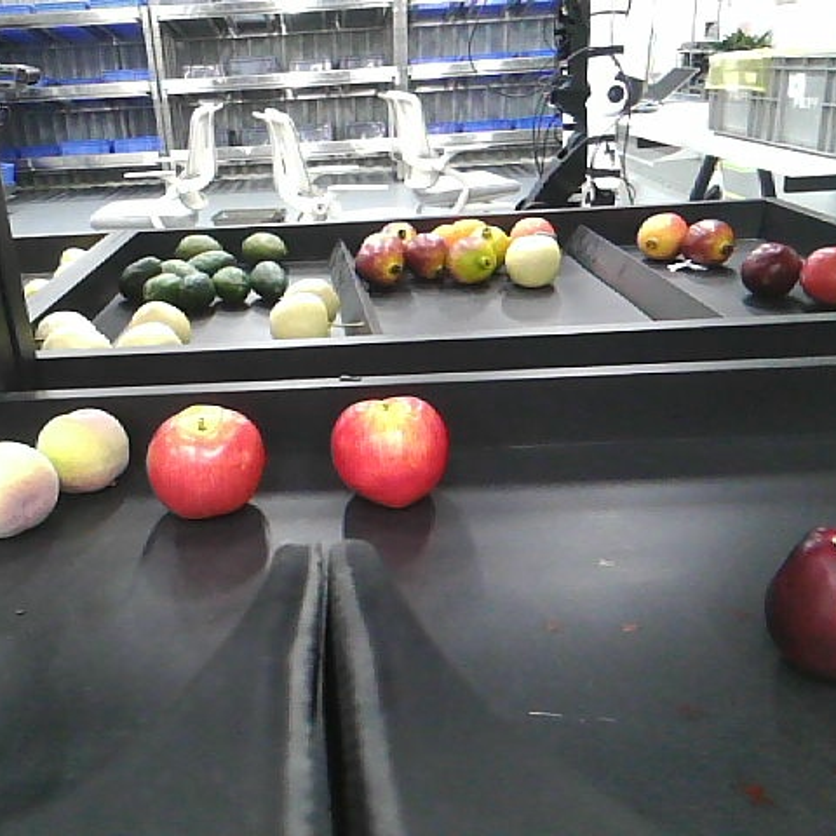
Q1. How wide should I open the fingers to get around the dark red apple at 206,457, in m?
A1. Best guess: 0.097m.

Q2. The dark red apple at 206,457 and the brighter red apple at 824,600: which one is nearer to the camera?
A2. Looks like the brighter red apple.

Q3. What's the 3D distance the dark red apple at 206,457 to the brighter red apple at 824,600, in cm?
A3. That's roughly 42.9cm.

